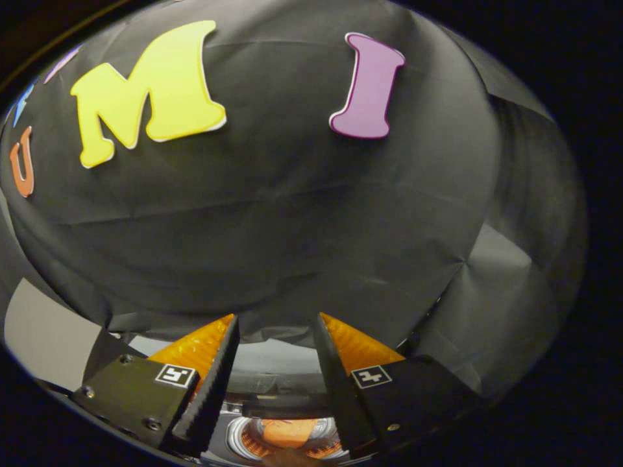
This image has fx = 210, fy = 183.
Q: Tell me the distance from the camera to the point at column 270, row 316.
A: Estimated at 60.1 cm.
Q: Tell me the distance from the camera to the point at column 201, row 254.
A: Estimated at 45.8 cm.
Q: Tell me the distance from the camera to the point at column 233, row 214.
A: Estimated at 41.7 cm.
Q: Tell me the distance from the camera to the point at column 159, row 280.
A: Estimated at 47.2 cm.
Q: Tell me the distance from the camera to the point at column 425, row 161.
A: Estimated at 38.1 cm.
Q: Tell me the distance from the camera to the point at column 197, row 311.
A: Estimated at 55.2 cm.
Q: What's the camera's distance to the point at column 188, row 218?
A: Estimated at 39.6 cm.
